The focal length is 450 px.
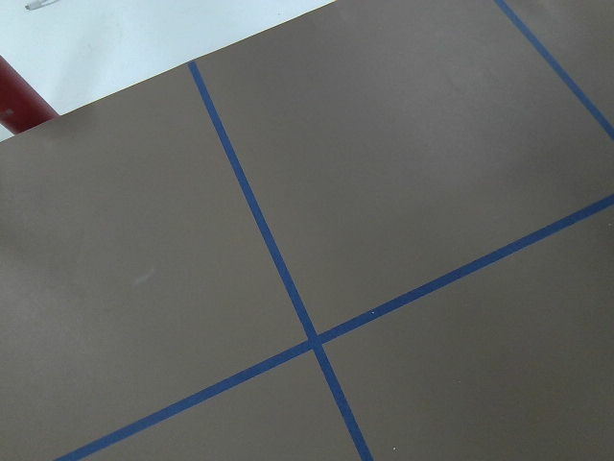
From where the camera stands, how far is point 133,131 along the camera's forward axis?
554 mm

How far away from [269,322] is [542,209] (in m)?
0.314

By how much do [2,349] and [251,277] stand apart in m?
0.277

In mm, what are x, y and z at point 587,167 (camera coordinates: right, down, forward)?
(309, -71, 489)

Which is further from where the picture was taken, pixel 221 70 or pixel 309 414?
pixel 221 70

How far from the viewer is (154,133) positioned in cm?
55.0

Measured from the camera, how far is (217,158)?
0.531 metres

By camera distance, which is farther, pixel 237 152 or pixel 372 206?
pixel 237 152

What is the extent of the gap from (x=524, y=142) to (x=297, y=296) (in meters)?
0.309

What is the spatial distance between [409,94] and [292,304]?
0.950 feet

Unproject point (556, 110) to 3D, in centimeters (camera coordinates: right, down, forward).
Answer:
(29.0, -14.1, 51.5)

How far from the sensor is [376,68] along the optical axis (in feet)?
1.824

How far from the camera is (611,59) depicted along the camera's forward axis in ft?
1.750

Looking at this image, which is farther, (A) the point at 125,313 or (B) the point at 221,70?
(B) the point at 221,70

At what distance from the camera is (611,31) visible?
1.795ft

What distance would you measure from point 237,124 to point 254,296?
215 mm

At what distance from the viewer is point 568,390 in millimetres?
414

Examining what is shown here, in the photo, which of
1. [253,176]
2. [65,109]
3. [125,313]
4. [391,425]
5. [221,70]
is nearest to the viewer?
[391,425]

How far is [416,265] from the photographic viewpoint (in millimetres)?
467

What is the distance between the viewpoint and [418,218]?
1.589 ft

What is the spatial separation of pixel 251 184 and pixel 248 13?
34.4 cm

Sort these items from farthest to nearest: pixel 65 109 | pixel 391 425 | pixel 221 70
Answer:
pixel 65 109, pixel 221 70, pixel 391 425

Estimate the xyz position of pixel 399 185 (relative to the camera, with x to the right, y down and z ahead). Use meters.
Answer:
(0.104, -0.052, 0.500)
